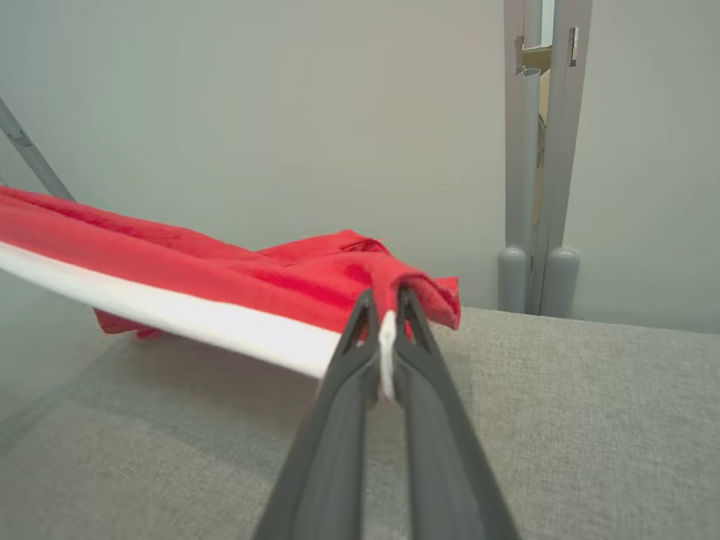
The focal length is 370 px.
[INFO] pixel column 223, row 457 range from camera: 227mm.
[INFO] the worktop at column 643, row 420 z-depth: 197mm.
[INFO] point-to-point distance the worktop at column 643, row 420–pixel column 382, row 73: 425mm.
[INFO] closer to camera (pixel column 178, row 79 vs pixel column 382, row 73): Pixel column 382, row 73.
[INFO] depth reading for pixel column 694, row 218: 404mm.
[INFO] sensor-to-pixel column 513, row 269 distance: 539mm.
[INFO] camera range to pixel column 152, row 450: 242mm.
[INFO] distance camera to pixel column 274, row 76: 502mm.
